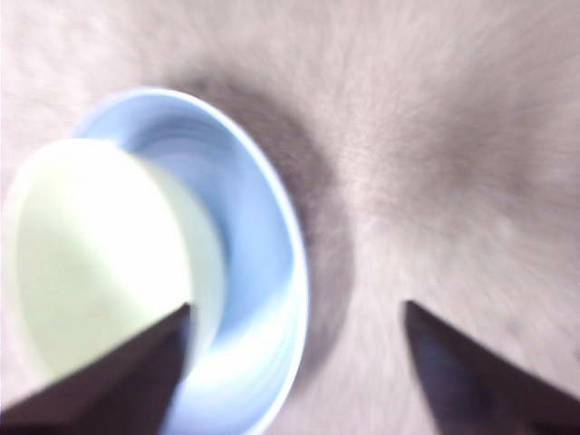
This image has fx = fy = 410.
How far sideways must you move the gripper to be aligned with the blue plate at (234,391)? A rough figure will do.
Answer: It's 3 centimeters left.
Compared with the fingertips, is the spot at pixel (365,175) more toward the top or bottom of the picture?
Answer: The spot at pixel (365,175) is closer to the top edge than the fingertips.
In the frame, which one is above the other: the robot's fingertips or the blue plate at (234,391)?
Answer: The robot's fingertips appear above the blue plate at (234,391) in the frame.
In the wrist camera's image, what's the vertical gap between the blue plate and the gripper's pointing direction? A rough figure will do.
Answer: 9 centimeters down in the tool frame.
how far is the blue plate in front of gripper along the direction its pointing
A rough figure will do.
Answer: It's 6 centimeters.
